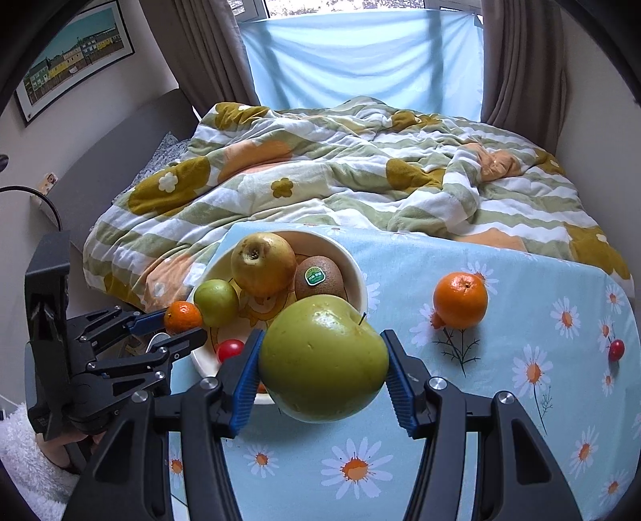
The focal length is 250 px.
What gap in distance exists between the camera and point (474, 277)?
0.207m

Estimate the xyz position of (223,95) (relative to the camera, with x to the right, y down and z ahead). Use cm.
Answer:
(-55.6, -102.0, 105.0)

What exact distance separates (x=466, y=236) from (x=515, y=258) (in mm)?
252

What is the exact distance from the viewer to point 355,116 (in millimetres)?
897

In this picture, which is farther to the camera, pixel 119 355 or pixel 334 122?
pixel 119 355

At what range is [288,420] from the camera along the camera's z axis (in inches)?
8.03

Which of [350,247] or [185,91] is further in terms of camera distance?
[185,91]

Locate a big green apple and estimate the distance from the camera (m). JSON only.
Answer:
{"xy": [322, 358], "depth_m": 0.080}

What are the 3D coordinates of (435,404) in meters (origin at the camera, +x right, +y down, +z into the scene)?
(0.036, 0.041, 0.064)

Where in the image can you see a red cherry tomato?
[230, 350]

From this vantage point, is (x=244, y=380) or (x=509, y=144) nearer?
(x=244, y=380)

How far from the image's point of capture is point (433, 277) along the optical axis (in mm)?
262

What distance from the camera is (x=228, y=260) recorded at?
0.960 feet

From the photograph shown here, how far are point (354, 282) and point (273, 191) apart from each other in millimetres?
523

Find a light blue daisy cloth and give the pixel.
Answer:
(524, 398)

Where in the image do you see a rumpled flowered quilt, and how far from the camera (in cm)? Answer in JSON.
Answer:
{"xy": [360, 176], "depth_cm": 64.1}

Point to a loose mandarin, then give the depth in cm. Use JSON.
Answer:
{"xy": [460, 299], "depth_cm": 19.7}

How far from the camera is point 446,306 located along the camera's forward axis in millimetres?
207

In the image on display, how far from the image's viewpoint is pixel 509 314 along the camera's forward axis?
0.215 m

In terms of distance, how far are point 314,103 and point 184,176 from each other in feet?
3.126

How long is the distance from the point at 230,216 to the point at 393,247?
54.8cm

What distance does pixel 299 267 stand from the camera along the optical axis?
0.852 ft

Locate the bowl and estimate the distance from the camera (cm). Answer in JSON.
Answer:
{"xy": [360, 280], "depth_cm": 23.5}
